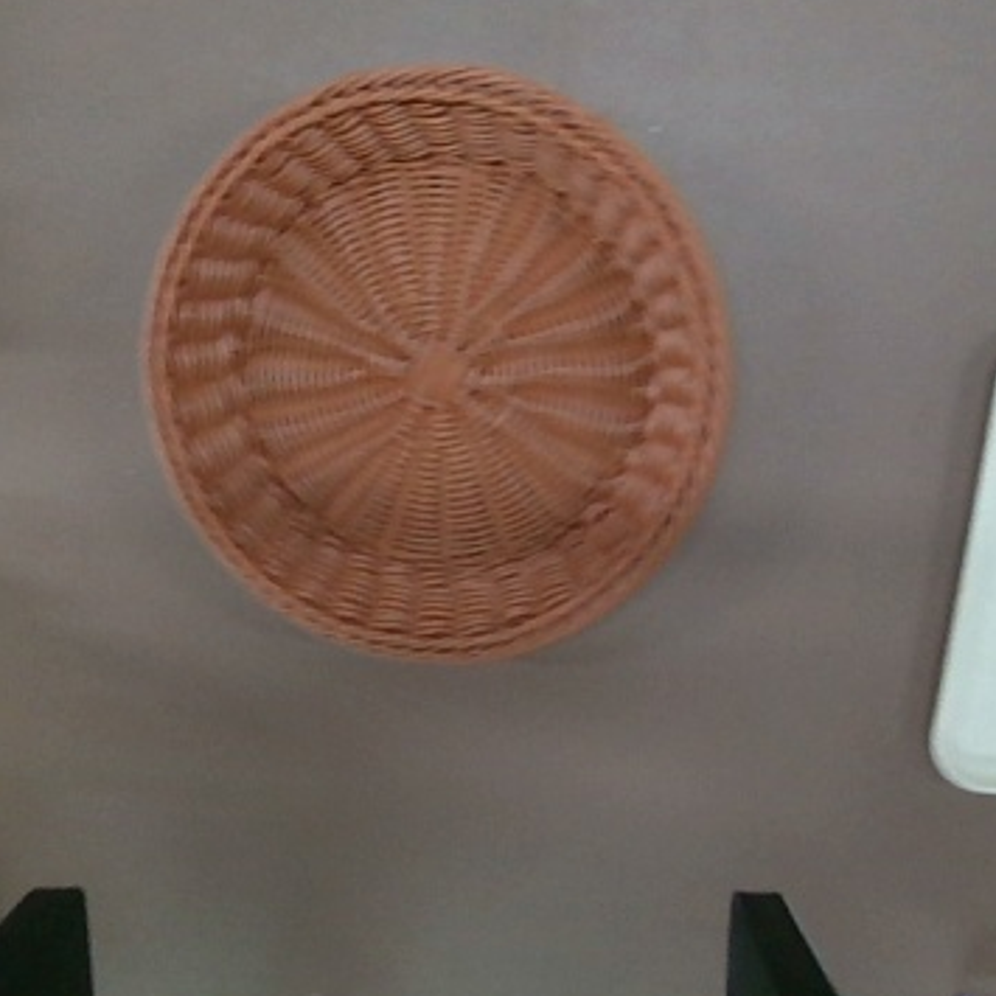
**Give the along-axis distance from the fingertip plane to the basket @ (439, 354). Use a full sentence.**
Ignoring sideways offset, the basket @ (439, 354) is ahead of the fingertips along the approach axis by 0.434 m.

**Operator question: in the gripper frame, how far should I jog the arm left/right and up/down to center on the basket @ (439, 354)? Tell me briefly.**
Shift 0.017 m left and 0.090 m up.

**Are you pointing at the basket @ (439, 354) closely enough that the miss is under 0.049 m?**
No

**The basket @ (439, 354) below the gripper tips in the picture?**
No.

